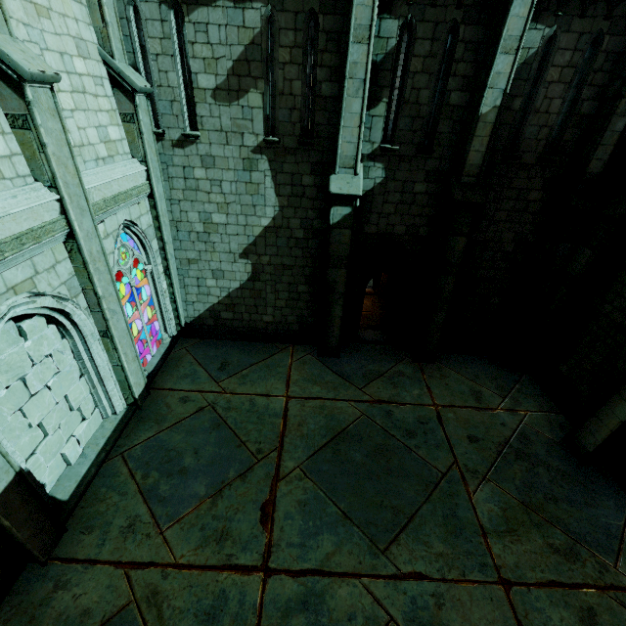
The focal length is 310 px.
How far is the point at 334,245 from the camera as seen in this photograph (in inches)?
346

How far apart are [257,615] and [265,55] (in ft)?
36.4

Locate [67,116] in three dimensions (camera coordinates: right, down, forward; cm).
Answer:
(-467, -372, 594)

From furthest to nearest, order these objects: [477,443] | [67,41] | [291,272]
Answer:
1. [291,272]
2. [477,443]
3. [67,41]

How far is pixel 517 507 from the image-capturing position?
22.2 ft

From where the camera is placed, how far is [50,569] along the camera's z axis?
213 inches

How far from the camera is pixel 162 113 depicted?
26.0ft

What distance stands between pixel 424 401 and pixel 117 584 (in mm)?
7830

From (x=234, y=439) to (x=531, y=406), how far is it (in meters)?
8.50

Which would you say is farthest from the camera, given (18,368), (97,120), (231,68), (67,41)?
(231,68)

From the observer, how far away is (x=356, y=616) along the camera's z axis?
5.13 meters

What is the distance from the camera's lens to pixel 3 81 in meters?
4.54

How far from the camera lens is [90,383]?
7223 millimetres

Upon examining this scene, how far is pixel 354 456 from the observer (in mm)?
7531

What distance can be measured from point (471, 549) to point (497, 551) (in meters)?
0.49

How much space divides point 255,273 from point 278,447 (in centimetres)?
522

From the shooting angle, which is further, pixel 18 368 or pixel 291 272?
pixel 291 272

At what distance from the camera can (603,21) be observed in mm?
6812

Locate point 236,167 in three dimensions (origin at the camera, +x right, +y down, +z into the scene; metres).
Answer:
(-2.10, -3.97, 8.55)

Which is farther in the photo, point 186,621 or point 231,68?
point 231,68

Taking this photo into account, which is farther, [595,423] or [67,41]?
[595,423]

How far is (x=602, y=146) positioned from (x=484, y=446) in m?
7.98

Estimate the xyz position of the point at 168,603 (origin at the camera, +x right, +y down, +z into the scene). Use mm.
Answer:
(-2370, 4763, 5141)
